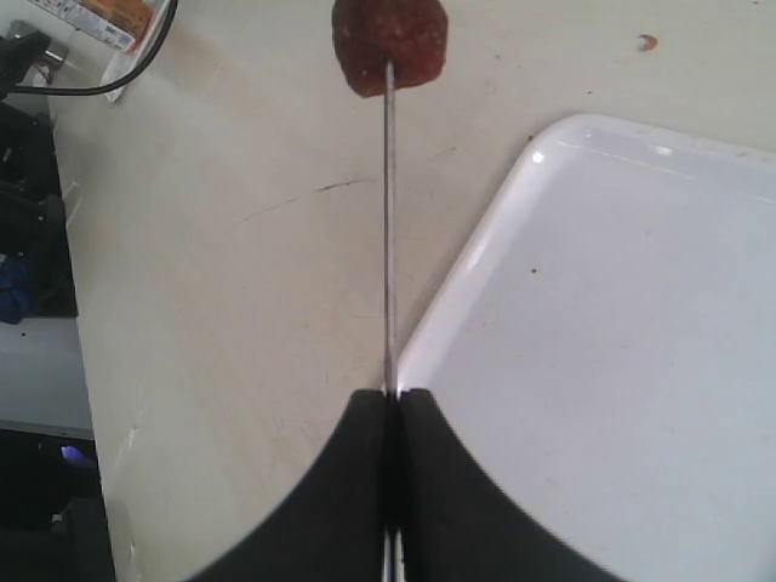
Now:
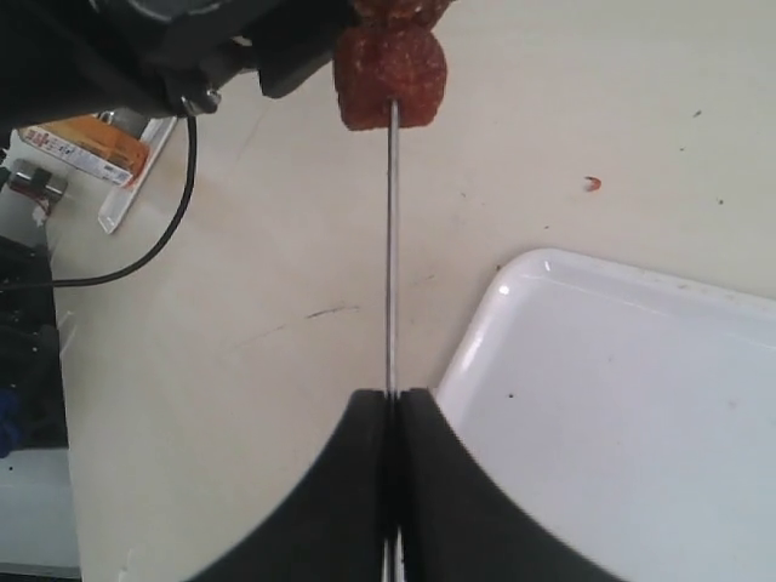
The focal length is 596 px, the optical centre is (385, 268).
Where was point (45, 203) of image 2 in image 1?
[45, 69]
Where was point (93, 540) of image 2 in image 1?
[103, 400]
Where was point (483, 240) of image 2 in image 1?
[515, 108]
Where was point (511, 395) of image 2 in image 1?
[533, 270]
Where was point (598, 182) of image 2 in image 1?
[653, 41]
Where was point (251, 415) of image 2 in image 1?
[259, 286]
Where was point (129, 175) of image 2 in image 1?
[131, 39]
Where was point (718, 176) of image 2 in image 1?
out of view
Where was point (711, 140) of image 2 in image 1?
out of view
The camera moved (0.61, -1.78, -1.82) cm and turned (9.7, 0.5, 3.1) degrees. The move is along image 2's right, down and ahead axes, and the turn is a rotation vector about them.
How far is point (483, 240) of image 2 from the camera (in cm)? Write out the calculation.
In image 1: (515, 108)
Lens distortion: small
With the camera's turn undone = (515, 108) rotated by (-9.7, -0.5, -3.1) degrees = (500, 206)
Disparity in y = 206 - 240 = -34 px
Pixels from centre = 206 - 268 = -62 px
Depth = (focal length * move down - pixels from centre * move ahead) / disparity = (596 * (-1.78) - (-62) * (-1.82)) / (-34) = (-1060.88 - 112.84) / (-34) = -1173.72 / (-34) = 34.5 cm
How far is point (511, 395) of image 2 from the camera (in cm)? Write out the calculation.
In image 1: (533, 270)
Lens distortion: small
With the camera's turn undone = (533, 270) rotated by (-9.7, -0.5, -3.1) degrees = (532, 364)
Disparity in y = 364 - 395 = -31 px
Pixels from centre = 364 - 268 = 96 px
Depth = (focal length * move down - pixels from centre * move ahead) / disparity = (596 * (-1.78) - 96 * (-1.82)) / (-31) = (-1060.88 - (-174.72)) / (-31) = -886.16 / (-31) = 28.6 cm
